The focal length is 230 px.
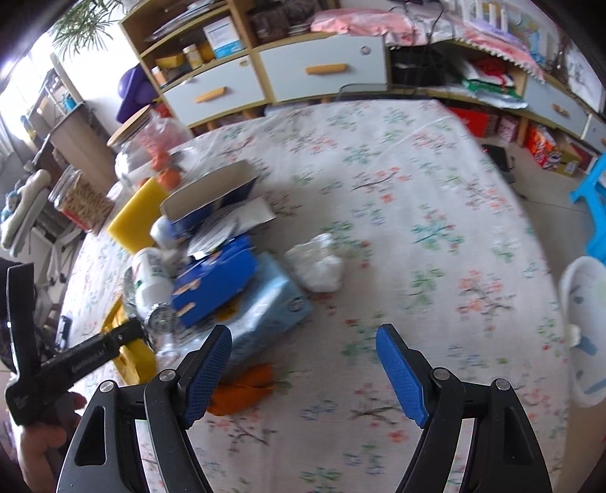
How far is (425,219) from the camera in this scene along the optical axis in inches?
7.32

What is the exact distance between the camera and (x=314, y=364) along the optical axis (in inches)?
6.10

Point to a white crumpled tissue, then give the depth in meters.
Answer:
[316, 261], 0.172 meters

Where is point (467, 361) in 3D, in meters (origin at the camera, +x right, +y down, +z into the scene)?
(0.116, 0.067, 0.127)

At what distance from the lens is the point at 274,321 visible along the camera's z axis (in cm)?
13.9

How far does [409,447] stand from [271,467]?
0.10 meters

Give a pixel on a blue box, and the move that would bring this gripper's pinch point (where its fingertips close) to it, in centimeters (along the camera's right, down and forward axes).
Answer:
(215,280), offset (-5.7, -2.8, 1.2)

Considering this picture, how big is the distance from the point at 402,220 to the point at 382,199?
1.16 inches

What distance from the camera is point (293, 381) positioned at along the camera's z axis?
15.2cm

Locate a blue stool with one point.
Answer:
[595,182]

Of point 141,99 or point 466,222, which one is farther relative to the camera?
point 141,99

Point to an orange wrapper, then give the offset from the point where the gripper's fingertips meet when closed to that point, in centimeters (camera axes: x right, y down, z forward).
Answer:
[242, 390], offset (-4.4, 4.9, 1.2)

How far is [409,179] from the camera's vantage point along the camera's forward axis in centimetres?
20.9

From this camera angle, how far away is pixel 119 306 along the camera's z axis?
20.8cm

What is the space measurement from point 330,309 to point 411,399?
0.349ft

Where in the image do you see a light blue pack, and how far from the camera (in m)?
[273, 307], 0.136 m

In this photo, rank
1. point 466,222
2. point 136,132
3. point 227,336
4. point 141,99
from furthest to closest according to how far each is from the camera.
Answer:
1. point 141,99
2. point 136,132
3. point 466,222
4. point 227,336

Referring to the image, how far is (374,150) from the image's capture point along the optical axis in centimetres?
23.9

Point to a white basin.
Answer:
[584,330]

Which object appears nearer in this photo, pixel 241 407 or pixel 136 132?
pixel 241 407

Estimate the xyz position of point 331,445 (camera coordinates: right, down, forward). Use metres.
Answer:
(0.018, 0.121, 0.125)

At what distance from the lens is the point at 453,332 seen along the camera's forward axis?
0.14m
